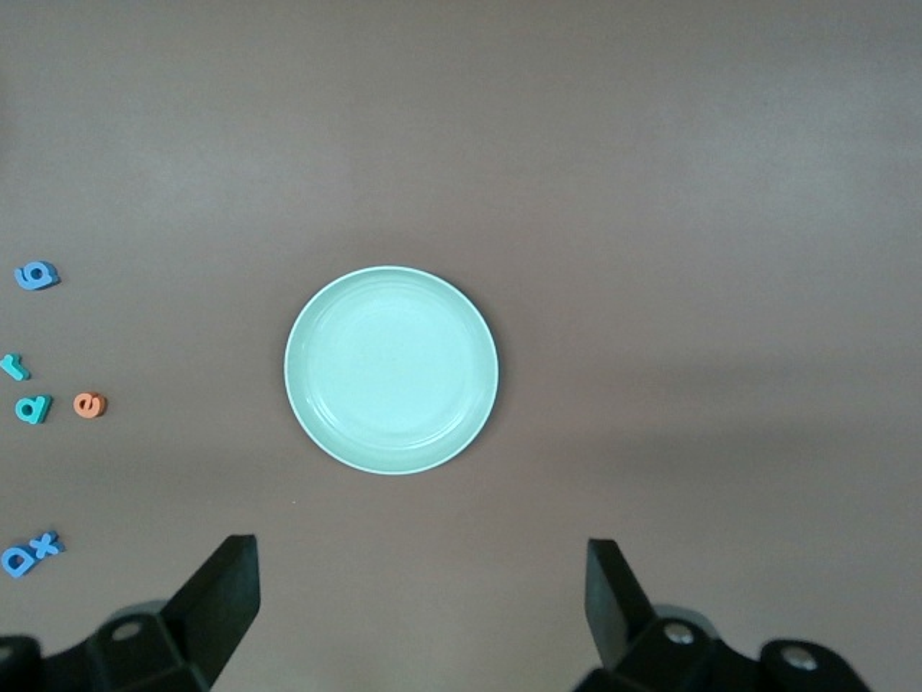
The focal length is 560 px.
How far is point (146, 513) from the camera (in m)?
0.573
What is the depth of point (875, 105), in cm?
49.2
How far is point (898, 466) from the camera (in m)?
0.548
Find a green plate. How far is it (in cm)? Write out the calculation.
Position in the image: (392, 366)
Edge pixels: (285, 370), (497, 370)
Apparent size = 497 - 285 = 212 px
Physical size: about 19.7 cm
Depth = focal length * physical size / apparent size = 560 * 19.7 / 212 = 52.0 cm
